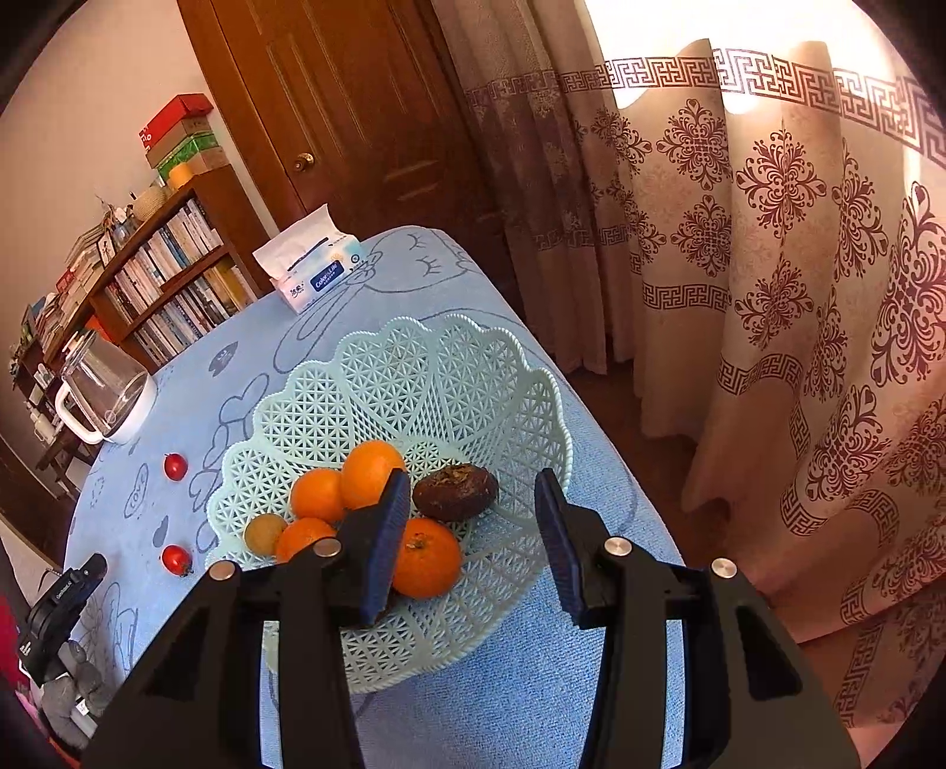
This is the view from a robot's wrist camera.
Q1. What size is the dark brown fruit at <458, 492> along its longest edge?
A1. approximately 1.6 inches

Q2. How far should the jaws open to grab the dark brown fruit at <458, 492>?
A2. approximately 1.1 inches

Q3. What distance is the blue table cloth at <248, 361> from the camera at?
A3. approximately 15.7 inches

Q4. the tissue box at <310, 257> vs the pale green lattice basket at <451, 391>, which is further away
A4. the tissue box

